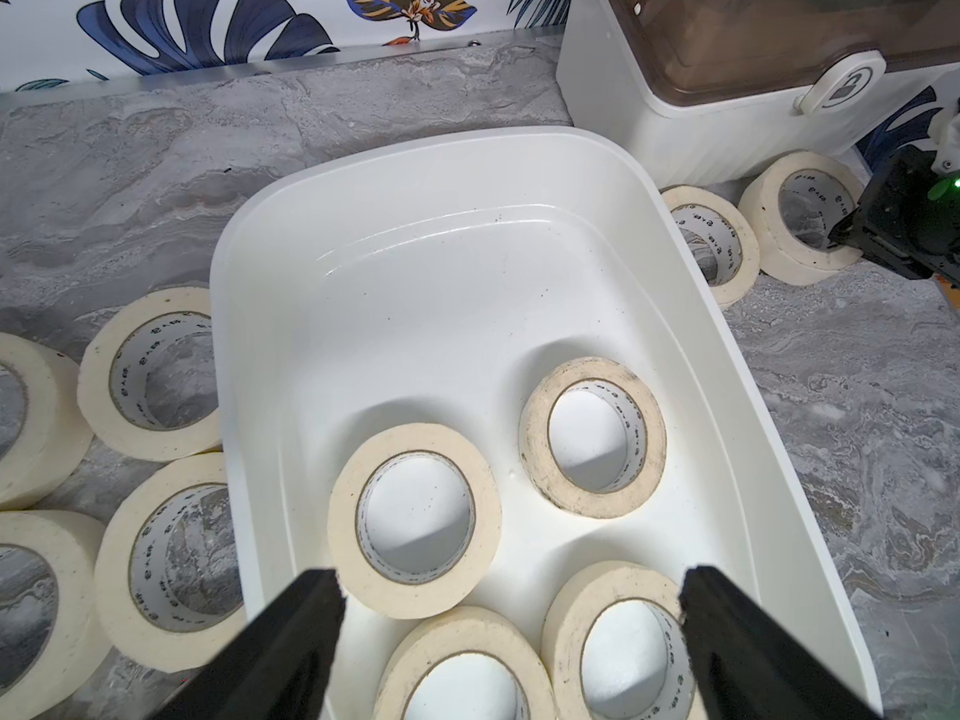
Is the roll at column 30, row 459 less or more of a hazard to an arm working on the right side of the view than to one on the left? less
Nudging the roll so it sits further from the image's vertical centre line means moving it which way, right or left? left
